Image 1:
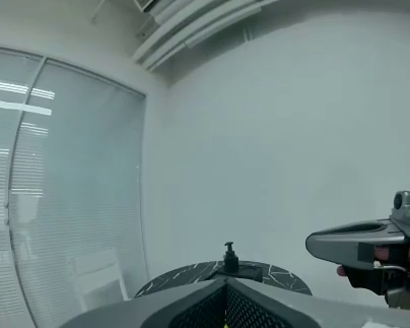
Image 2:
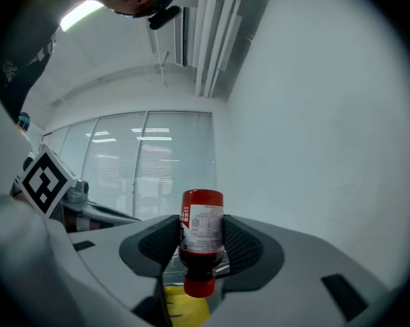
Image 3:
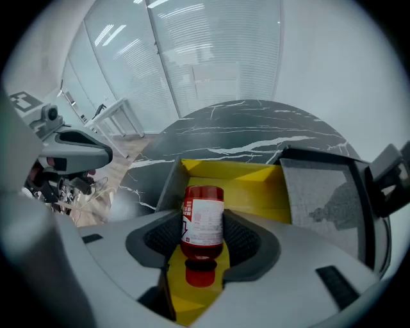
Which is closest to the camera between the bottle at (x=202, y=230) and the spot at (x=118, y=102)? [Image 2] The bottle at (x=202, y=230) sits closer.
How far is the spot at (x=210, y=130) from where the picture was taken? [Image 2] Looks like 1.58 m.
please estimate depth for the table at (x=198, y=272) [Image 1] Estimated at 0.76 m.
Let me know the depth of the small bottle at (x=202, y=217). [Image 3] Around 0.08 m.
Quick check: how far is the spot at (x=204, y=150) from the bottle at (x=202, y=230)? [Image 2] Somewhere around 1.41 m.
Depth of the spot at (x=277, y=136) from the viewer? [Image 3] 0.20 m from the camera.
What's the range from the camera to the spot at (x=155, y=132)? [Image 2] It's 1.44 m away.
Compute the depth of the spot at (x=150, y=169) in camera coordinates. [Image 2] It's 1.28 m away.
